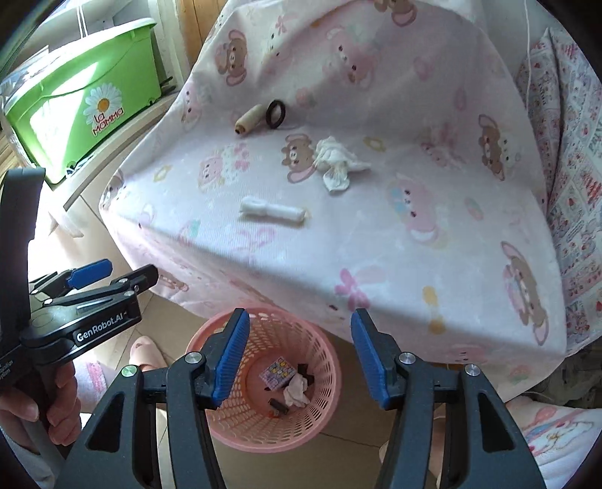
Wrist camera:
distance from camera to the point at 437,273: 0.144 m
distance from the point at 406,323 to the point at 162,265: 0.375 m
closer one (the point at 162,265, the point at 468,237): The point at 468,237
